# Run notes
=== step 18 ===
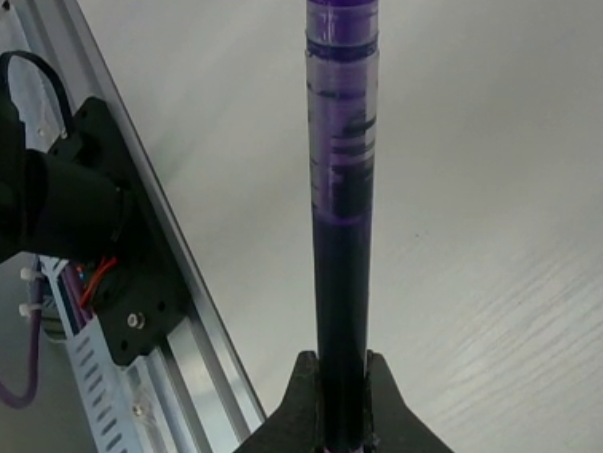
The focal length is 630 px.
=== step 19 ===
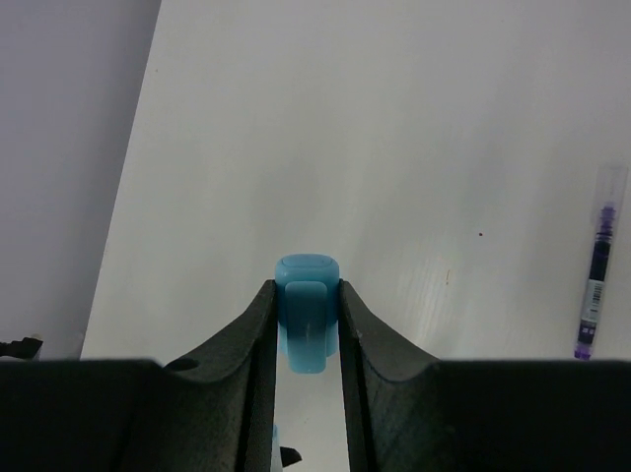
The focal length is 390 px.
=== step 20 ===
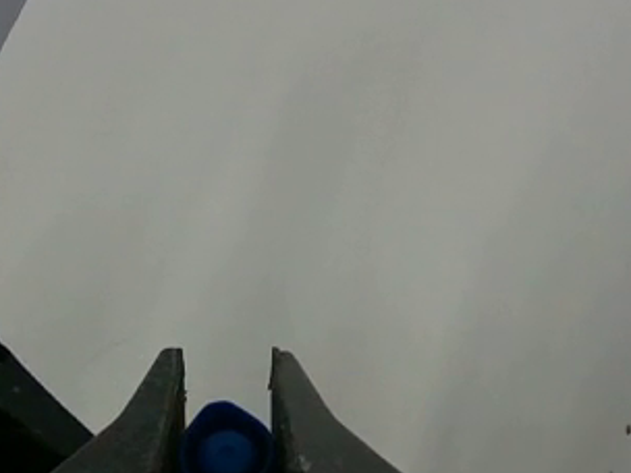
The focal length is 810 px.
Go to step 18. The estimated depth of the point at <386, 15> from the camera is thirty-three centimetres.
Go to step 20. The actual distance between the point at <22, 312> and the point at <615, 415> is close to thirty-six centimetres.
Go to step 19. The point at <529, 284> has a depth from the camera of thirty centimetres.
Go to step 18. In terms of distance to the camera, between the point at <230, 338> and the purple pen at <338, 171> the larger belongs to the point at <230, 338>.
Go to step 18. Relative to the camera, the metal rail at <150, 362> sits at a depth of thirty-nine centimetres.
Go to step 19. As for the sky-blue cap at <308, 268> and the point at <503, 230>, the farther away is the point at <503, 230>.
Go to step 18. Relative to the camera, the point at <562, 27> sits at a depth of twenty-seven centimetres.
